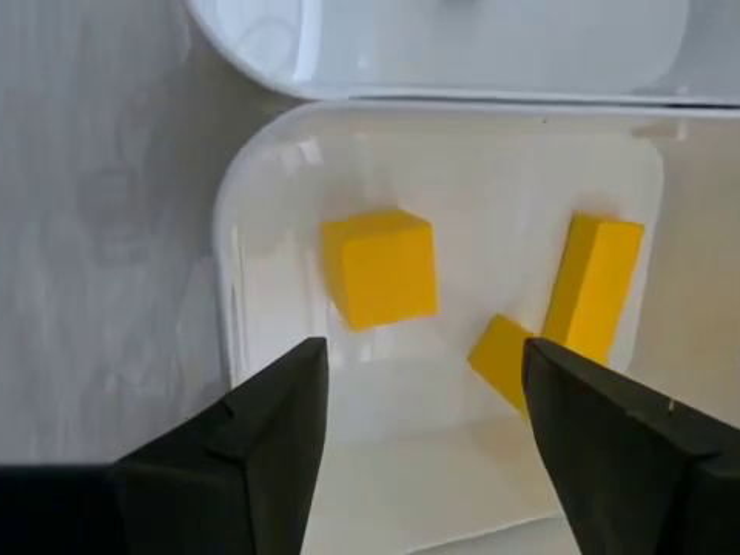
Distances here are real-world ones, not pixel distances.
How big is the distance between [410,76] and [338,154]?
0.04 metres

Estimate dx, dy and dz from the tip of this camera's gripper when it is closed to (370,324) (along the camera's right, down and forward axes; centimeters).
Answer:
(-1.1, -0.4, 4.8)

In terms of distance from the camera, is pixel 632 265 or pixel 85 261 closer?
pixel 85 261

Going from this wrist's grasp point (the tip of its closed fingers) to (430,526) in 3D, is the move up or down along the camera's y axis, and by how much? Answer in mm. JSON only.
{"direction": "down", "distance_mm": 67}

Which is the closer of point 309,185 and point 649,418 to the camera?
point 649,418

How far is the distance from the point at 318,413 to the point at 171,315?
98 mm

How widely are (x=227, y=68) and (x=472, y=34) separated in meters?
0.09

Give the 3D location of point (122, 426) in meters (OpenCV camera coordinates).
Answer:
(-0.088, 0.053, 0.177)

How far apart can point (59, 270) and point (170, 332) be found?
0.04m

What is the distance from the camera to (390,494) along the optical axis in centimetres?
18.6

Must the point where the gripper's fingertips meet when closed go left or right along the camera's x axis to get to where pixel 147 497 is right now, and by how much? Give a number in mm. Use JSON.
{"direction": "left", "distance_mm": 28}

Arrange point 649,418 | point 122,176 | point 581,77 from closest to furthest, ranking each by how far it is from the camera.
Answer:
point 649,418, point 122,176, point 581,77

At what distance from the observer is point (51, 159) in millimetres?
149

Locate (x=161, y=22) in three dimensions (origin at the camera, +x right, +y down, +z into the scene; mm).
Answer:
(-62, -76, 148)

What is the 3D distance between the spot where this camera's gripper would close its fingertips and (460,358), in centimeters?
10.5

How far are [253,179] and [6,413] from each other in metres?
0.11

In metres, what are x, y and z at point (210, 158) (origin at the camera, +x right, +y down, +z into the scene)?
(-0.052, -0.039, 0.162)

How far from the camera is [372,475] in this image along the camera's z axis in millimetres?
197

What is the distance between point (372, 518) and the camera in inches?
6.82

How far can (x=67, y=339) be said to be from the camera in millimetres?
164

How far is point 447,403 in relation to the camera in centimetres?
21.3

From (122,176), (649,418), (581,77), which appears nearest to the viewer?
(649,418)

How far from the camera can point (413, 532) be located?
168 millimetres

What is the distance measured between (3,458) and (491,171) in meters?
0.20

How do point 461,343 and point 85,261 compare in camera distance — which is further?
point 461,343

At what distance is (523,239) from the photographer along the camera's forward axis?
0.663 feet

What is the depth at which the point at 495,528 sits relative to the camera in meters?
0.17
